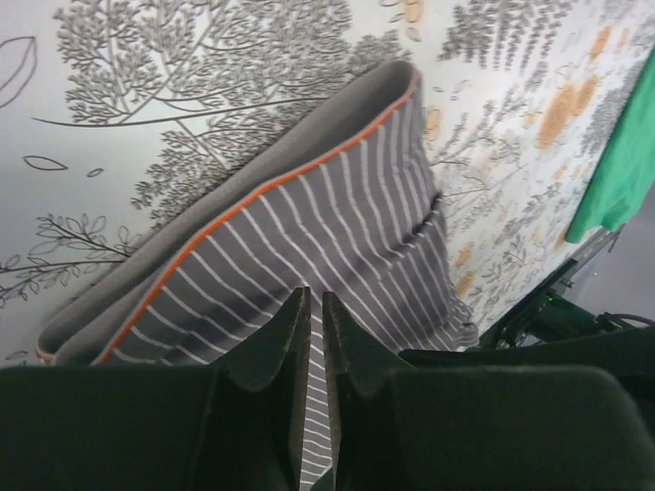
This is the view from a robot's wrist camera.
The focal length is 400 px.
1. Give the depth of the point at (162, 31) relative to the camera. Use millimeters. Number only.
100
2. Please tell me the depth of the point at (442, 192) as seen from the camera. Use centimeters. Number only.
22.8
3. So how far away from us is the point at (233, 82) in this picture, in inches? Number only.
4.7
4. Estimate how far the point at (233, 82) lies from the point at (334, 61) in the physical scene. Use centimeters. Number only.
3.9
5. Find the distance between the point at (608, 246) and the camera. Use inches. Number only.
26.5
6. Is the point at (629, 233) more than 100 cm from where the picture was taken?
No
